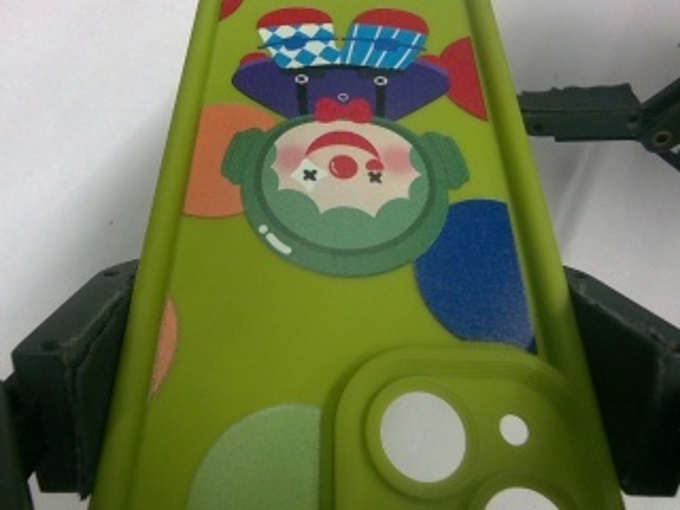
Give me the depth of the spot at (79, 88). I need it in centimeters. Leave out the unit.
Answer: 19.5
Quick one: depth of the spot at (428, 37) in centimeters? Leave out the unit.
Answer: 10.5
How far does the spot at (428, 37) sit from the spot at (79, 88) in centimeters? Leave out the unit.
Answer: 16.6
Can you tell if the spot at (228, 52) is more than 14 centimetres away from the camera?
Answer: No.
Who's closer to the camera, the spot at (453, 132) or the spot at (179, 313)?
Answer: spot at (179, 313)
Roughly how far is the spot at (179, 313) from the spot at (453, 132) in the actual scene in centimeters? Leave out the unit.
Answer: 6.1
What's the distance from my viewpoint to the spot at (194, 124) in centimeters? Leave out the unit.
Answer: 8.7
